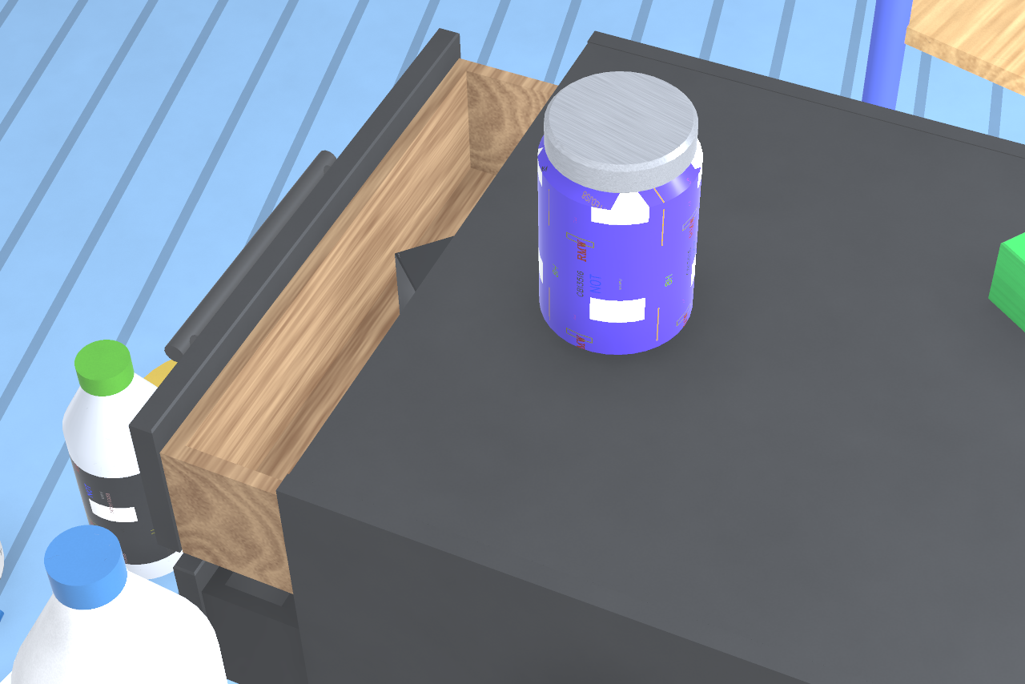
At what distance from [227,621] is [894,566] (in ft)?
1.09

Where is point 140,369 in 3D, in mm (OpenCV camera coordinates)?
(-241, 18, 1254)

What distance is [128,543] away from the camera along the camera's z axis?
111.3 centimetres

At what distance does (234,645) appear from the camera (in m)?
0.93

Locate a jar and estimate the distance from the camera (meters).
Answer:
(618, 212), 0.771 meters

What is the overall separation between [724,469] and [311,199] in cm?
25.8

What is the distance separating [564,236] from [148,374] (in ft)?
1.64

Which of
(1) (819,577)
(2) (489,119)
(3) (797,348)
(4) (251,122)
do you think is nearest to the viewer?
(1) (819,577)

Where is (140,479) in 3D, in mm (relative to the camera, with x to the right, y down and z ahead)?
(-207, 76, 1076)

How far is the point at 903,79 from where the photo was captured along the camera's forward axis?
1444 mm

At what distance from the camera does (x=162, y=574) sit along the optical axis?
1139 millimetres

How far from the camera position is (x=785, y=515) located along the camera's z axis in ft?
2.55

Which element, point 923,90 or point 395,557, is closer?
point 395,557

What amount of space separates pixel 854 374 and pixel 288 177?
64.5 cm

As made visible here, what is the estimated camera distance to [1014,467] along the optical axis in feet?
2.60

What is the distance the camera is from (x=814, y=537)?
30.26 inches

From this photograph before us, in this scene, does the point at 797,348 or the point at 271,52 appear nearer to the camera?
the point at 797,348

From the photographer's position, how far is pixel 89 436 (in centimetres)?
105.7
